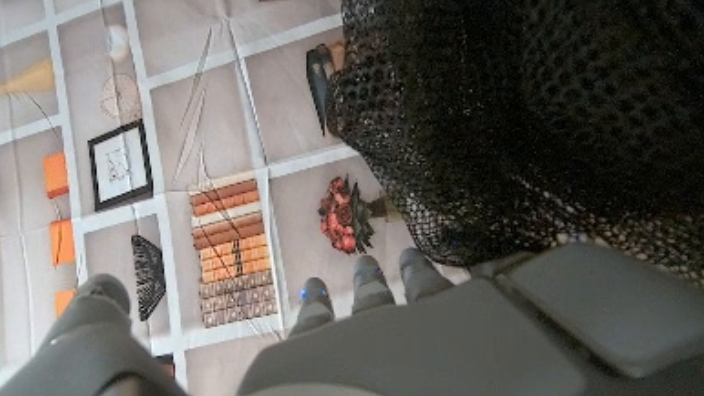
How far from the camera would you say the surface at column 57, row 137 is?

The surface at column 57, row 137 sits about 58.2 cm away.

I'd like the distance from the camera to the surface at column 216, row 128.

About 56.9 cm.

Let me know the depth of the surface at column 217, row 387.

About 51.7 cm from the camera.

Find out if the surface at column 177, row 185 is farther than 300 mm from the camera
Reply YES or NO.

YES

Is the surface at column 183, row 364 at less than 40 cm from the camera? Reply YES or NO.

NO

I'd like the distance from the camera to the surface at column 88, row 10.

61.0 cm, roughly.

